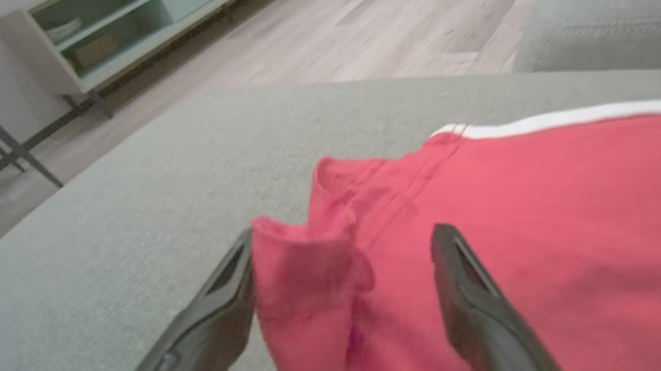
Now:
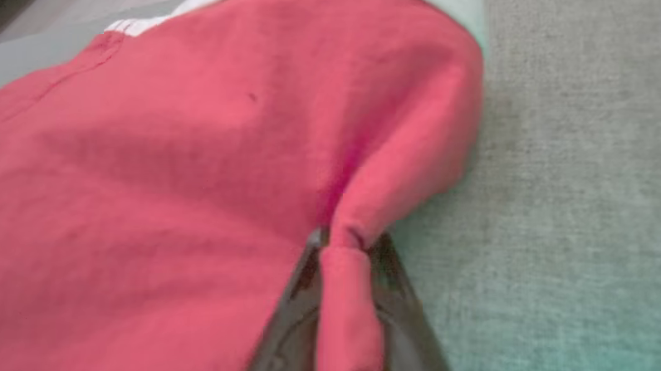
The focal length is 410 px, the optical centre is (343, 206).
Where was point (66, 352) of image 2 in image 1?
out of view
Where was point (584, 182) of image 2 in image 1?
out of view
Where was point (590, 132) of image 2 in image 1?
out of view
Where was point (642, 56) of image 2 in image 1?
out of view
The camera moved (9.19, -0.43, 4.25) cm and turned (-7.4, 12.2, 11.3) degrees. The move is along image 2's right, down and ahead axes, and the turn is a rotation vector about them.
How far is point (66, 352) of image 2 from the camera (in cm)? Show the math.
In image 1: out of view, so can't triangulate
Depth by eye: about 8.0 cm
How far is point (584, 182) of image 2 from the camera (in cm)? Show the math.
In image 1: out of view, so can't triangulate
Depth by eye: about 9.6 cm
